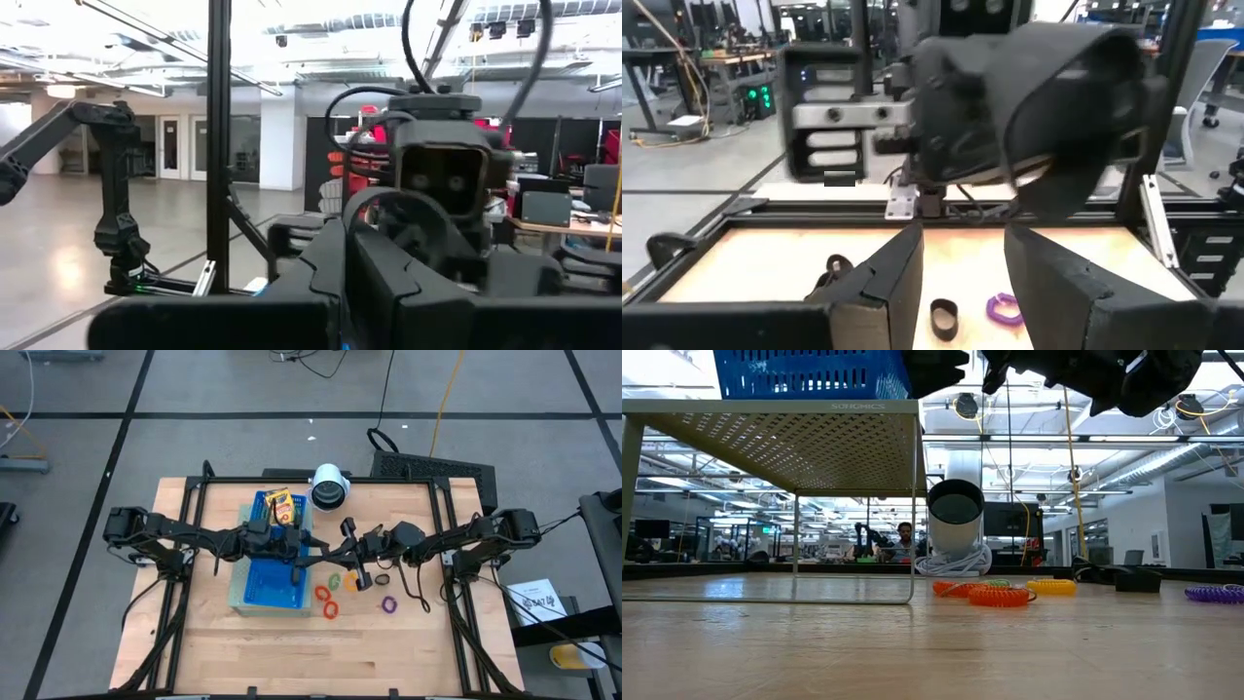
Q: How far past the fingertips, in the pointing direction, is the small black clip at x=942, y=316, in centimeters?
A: 20.9 cm
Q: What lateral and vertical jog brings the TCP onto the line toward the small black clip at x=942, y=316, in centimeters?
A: 0.1 cm to the left, then 23.7 cm down
